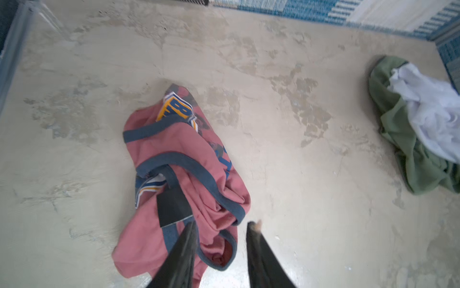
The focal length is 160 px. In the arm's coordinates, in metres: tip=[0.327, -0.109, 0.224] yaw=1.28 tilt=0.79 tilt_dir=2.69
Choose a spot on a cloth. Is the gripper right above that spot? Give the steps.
Cloth: at (178, 152)
Spot straight below the gripper: (205, 212)
Error right in the picture ≈ -0.040 m
Error up in the picture ≈ 0.073 m
Picture right, in the arm's axes = (cos(yaw), sin(yaw)) = (cos(1.28), sin(1.28)) = (0.287, 0.958)
Picture up, in the arm's axes = (-sin(yaw), cos(yaw)) = (-0.958, 0.287)
Move = error right × picture right + error up × picture up = -0.040 × (0.287, 0.958) + 0.073 × (-0.958, 0.287) = (-0.081, -0.017) m
New position = tip + move = (0.327, -0.109) + (-0.081, -0.017) = (0.246, -0.126) m
Length of the move = √((-0.081)² + (-0.017)²) = 0.083 m
Lined up (within 0.02 m)? 0.083 ≥ 0.02, so no
